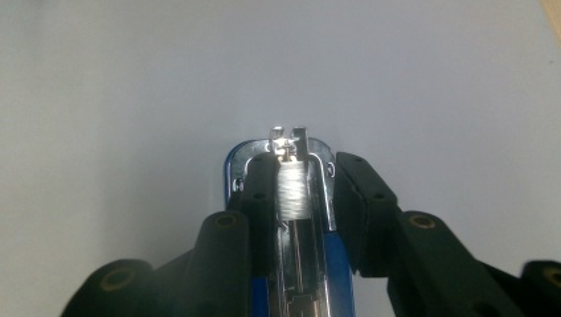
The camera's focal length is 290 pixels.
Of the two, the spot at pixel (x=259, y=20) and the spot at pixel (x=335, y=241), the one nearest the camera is the spot at pixel (x=335, y=241).
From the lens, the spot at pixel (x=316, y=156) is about 4.6 inches away.
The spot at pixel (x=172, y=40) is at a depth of 6.6 inches.
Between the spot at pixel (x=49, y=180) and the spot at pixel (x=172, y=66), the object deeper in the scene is the spot at pixel (x=172, y=66).
